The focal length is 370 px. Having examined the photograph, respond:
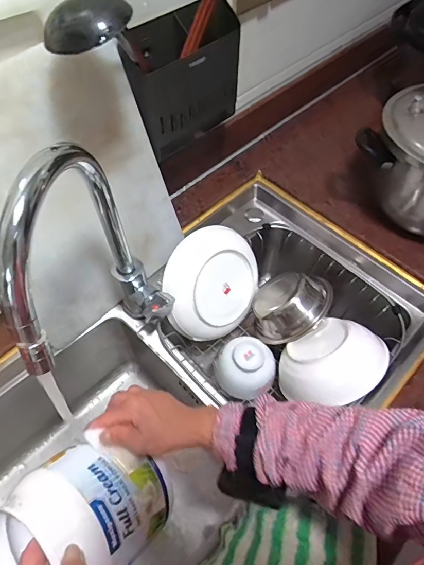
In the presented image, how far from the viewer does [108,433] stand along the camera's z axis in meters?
0.414

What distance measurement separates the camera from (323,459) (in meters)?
0.333

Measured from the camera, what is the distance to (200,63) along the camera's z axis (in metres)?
0.517

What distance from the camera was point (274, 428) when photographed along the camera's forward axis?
1.184ft

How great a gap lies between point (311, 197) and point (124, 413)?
1.735 ft

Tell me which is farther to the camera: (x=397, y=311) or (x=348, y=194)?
(x=348, y=194)

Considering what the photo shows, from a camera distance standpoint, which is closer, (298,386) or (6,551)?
(6,551)

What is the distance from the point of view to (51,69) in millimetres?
395

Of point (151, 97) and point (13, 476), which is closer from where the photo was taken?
point (151, 97)

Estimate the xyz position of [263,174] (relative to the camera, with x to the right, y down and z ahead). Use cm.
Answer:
(10.5, -22.2, 76.2)

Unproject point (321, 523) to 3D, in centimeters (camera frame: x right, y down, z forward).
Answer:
(12.5, 27.3, 42.2)

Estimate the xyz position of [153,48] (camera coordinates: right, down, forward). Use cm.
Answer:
(-8.6, -34.3, 54.6)

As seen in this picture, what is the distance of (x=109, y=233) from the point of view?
455 mm

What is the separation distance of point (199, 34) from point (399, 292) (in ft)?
1.641

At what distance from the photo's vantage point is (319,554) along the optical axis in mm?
405

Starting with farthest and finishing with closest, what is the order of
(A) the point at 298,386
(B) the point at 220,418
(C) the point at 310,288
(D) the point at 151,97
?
1. (C) the point at 310,288
2. (A) the point at 298,386
3. (D) the point at 151,97
4. (B) the point at 220,418

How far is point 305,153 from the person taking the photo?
2.645 feet

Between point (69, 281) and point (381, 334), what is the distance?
509 millimetres

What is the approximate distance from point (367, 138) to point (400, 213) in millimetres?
141

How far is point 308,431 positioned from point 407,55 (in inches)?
32.30

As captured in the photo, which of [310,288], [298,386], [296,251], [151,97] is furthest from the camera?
[296,251]

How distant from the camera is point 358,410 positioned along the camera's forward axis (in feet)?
1.121

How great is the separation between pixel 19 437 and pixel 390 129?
2.849 ft
